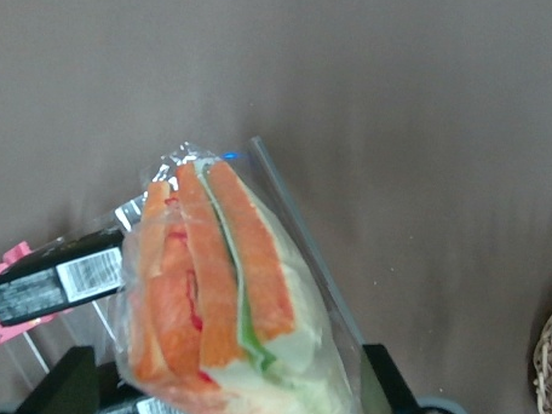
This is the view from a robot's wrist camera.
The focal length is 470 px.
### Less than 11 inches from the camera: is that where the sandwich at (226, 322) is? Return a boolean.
true

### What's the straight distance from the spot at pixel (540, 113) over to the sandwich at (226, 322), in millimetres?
The distance of the spot at pixel (540, 113) from the sandwich at (226, 322) is about 350 millimetres.

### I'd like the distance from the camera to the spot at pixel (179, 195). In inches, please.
The distance from the camera to the spot at pixel (179, 195) is 7.4 inches.

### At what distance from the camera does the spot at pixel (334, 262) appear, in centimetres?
Seen from the camera, the spot at pixel (334, 262) lies at a depth of 38.2 centimetres.

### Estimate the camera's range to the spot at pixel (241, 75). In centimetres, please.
In this image, the depth of the spot at pixel (241, 75) is roughly 35.9 centimetres.

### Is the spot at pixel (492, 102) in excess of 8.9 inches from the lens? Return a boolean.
true

